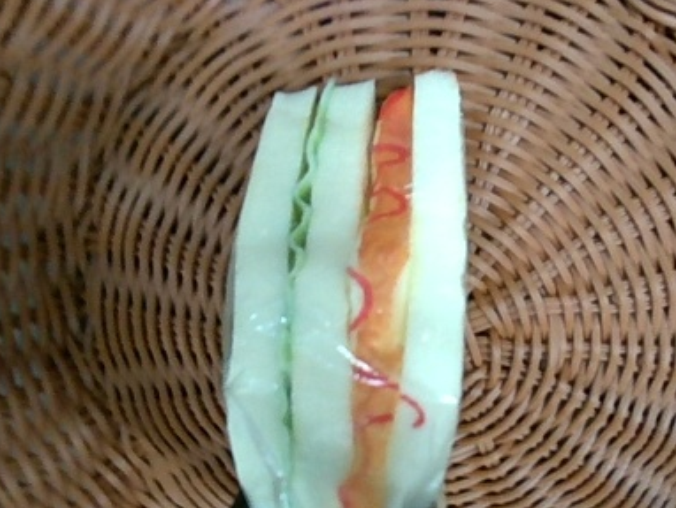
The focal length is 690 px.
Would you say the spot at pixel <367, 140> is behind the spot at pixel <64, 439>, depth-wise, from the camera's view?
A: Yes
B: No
B
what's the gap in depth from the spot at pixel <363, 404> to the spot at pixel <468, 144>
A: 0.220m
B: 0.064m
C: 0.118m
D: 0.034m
B
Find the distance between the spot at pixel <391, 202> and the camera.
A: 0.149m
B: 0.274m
A
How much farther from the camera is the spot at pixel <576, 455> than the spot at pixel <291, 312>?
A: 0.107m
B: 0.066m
B
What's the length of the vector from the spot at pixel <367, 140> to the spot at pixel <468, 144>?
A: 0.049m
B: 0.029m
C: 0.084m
A
